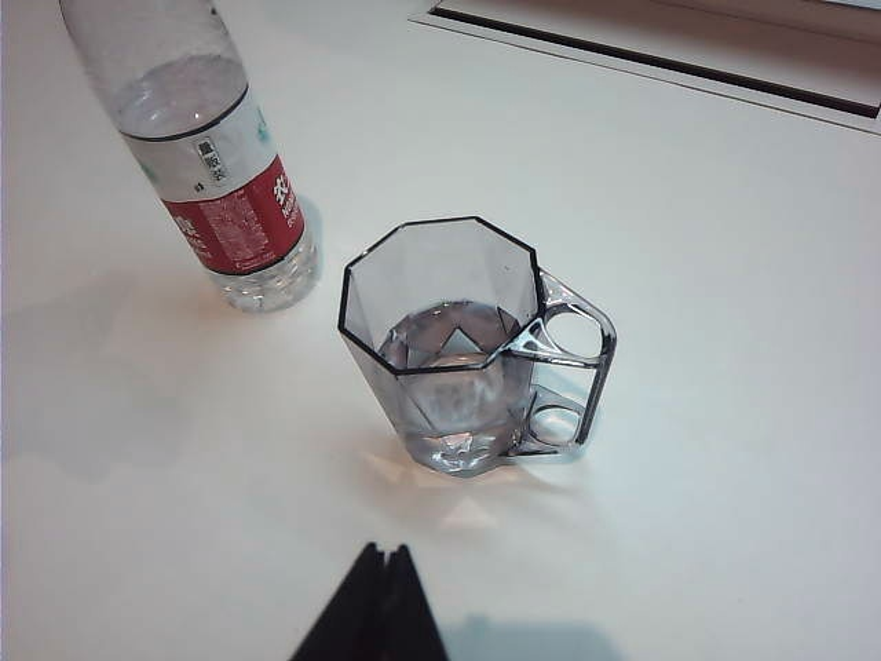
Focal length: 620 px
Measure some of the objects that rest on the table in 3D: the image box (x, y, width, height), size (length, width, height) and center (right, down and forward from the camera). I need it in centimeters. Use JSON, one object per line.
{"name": "clear plastic mug", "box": [339, 218, 278, 258], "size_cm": [10.2, 7.2, 10.2], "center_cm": [1.9, 1.5, 27.7]}

